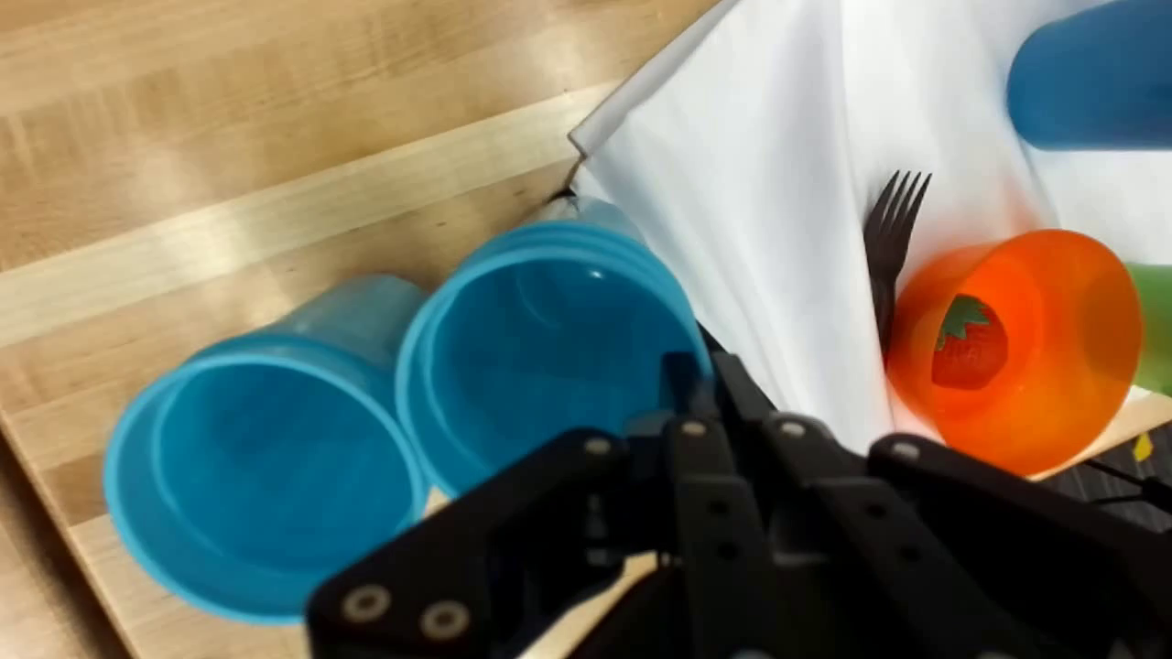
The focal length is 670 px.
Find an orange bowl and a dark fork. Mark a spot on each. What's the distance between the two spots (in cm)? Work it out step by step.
Orange bowl: at (1053, 338), depth ~ 36.1 cm
Dark fork: at (889, 234), depth ~ 33.7 cm
Offset in the image plane ~ 11.2 cm
Depth offset = 36.1 - 33.7 = 2.4 cm
Total distance = sqrt(offset in the image plane**2 + depth offset**2) = sqrt(11.2**2 + 2.4**2) = 11.5 cm
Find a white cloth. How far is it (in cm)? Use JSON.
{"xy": [733, 202], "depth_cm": 31.4}
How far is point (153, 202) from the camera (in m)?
0.264
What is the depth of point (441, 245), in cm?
29.2
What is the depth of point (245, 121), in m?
0.266
